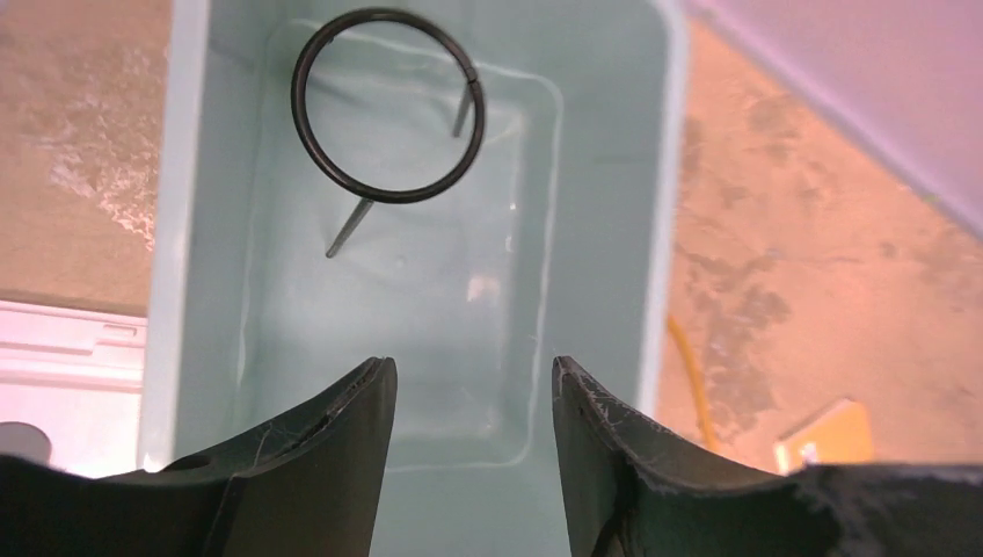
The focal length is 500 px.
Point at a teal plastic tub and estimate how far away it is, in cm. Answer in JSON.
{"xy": [486, 279], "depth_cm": 35.7}
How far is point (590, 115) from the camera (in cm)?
29.6
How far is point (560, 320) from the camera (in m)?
0.318
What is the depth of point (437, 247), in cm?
34.5
